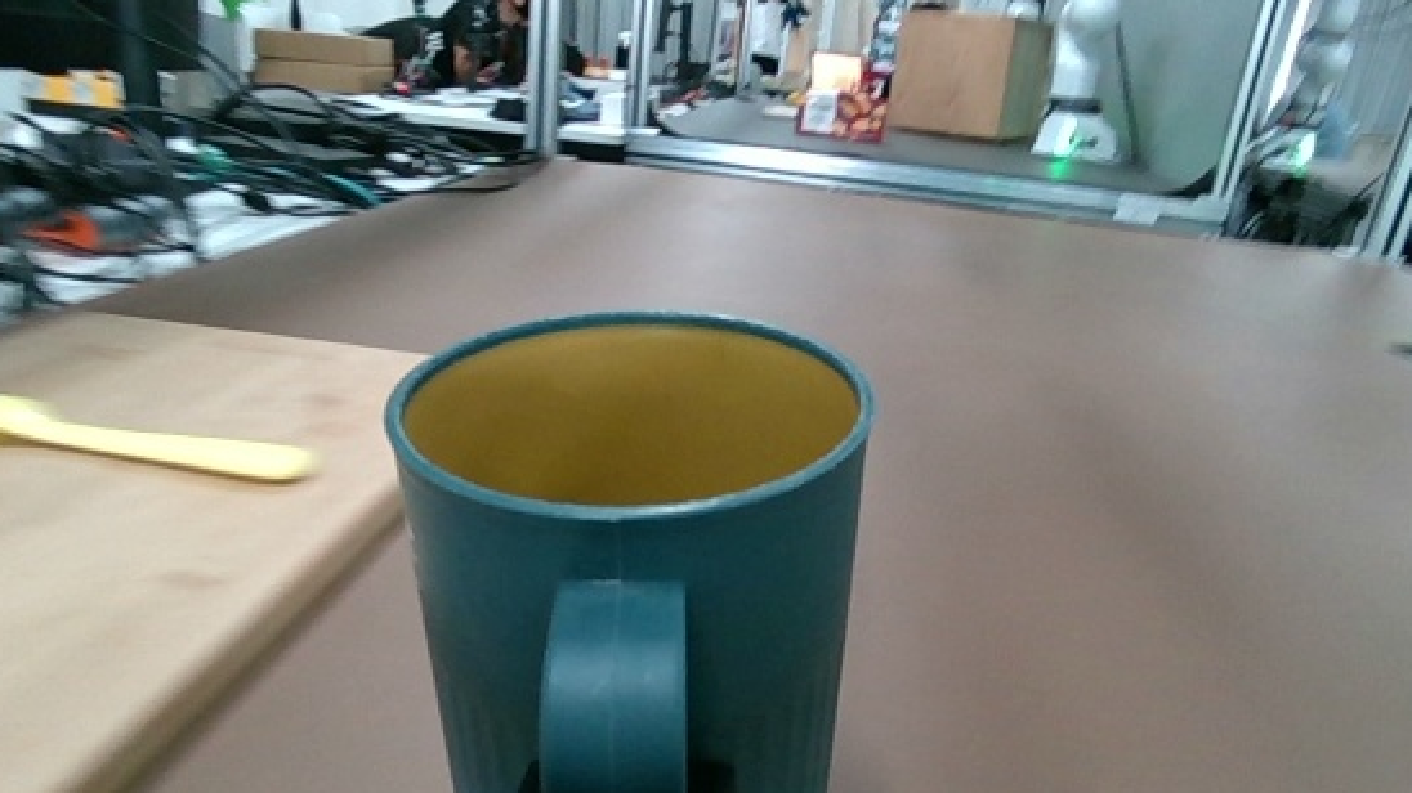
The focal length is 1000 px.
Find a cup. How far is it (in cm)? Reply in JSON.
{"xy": [635, 482], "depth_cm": 19.7}
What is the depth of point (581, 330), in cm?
18.7
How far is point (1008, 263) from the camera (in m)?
1.026
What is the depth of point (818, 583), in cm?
14.1
